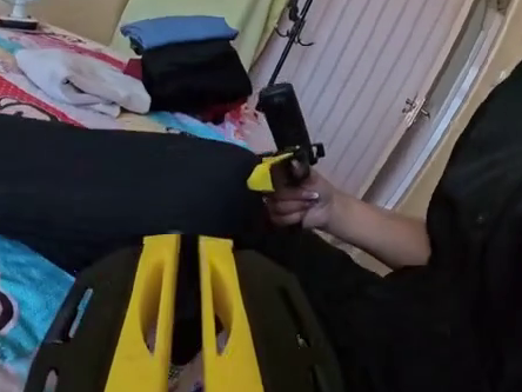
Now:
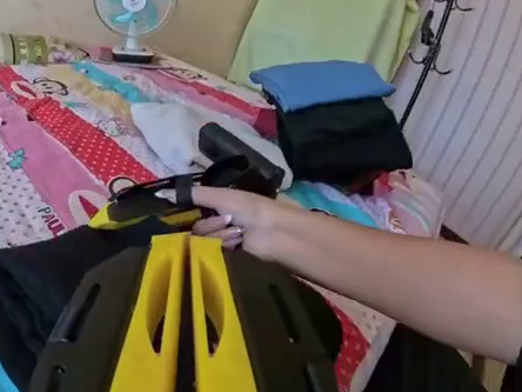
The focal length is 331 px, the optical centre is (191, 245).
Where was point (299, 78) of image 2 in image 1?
[162, 26]
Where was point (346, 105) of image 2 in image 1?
[195, 44]
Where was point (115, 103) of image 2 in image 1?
[1, 53]
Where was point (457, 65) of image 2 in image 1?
[322, 38]
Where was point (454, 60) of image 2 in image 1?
[319, 34]
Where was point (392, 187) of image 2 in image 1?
[242, 121]
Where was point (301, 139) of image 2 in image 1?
[158, 70]
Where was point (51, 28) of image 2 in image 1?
out of view
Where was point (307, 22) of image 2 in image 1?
out of view
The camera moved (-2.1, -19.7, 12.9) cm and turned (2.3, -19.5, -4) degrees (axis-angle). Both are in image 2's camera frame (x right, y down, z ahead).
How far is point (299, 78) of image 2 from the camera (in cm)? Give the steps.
In image 1: (162, 26)
Lens distortion: too large to triangulate
Estimated depth ≈ 70.3 cm
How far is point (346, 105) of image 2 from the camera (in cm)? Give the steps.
In image 1: (195, 44)
Lens distortion: too large to triangulate
Estimated depth ≈ 65.6 cm
